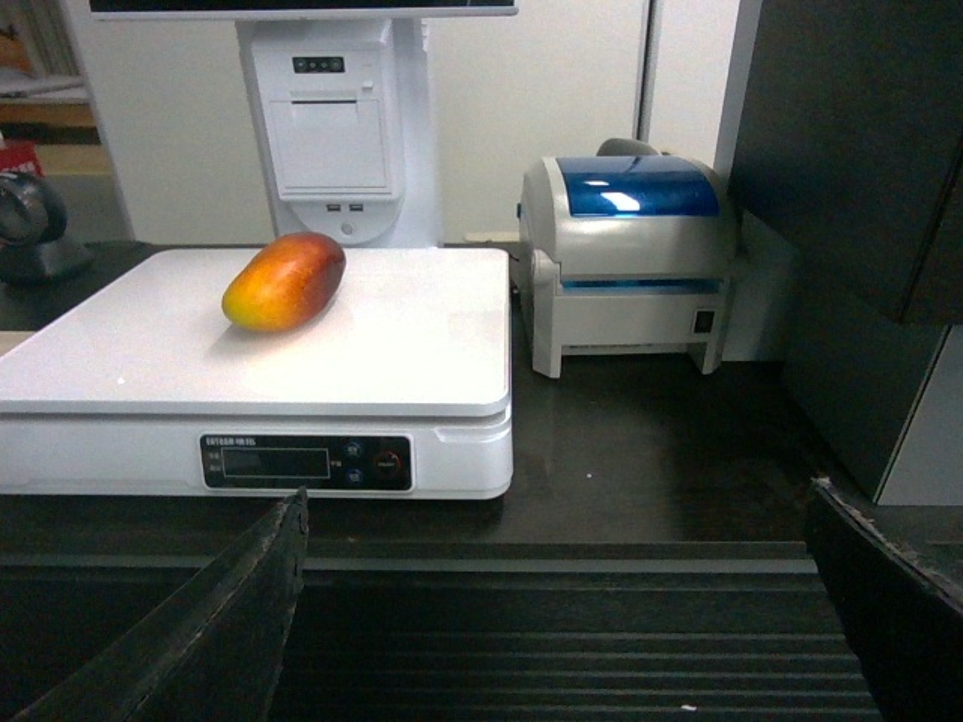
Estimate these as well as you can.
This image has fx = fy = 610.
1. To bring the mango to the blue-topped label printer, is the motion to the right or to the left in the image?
Right.
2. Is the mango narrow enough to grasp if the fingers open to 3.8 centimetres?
No.
